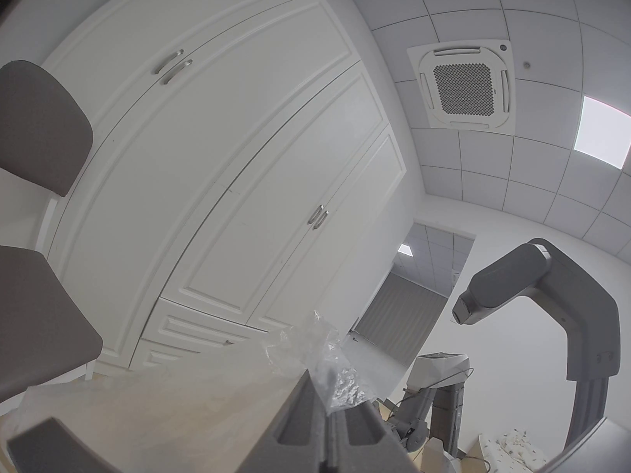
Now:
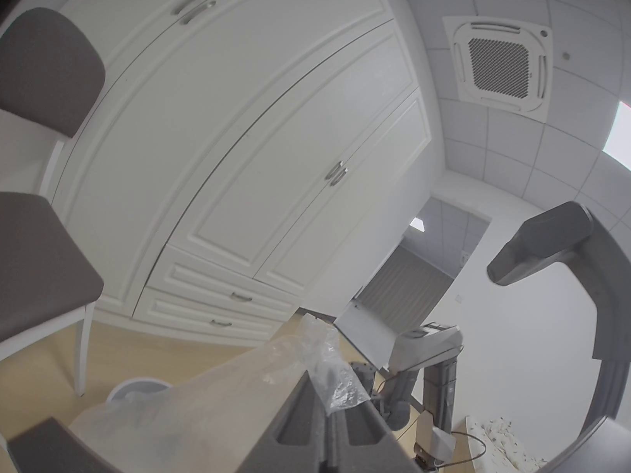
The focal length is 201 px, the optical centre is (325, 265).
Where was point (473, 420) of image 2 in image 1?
[486, 437]
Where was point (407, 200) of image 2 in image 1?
[391, 230]
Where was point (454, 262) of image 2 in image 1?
[446, 282]
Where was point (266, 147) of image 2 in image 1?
[248, 200]
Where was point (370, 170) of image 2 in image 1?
[350, 209]
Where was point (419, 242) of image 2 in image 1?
[409, 267]
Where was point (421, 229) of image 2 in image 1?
[410, 254]
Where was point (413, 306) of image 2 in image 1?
[412, 331]
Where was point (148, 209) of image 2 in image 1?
[140, 265]
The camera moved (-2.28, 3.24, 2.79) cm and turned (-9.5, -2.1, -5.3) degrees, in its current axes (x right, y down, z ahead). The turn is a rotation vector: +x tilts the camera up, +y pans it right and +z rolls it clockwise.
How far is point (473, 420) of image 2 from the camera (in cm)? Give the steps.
Same point in image 1: (486, 437)
Lens distortion: too large to triangulate
Depth by eye ~ 144.2 cm
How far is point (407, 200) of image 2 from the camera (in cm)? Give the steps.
Same point in image 1: (391, 230)
Lens distortion: small
Corrected for the turn = (391, 230) rotated by (9.5, 2.1, 5.3) degrees = (407, 201)
Shift in y = 201 - 200 = 1 px, too small to triangulate
Depth by eye ~ 239.8 cm
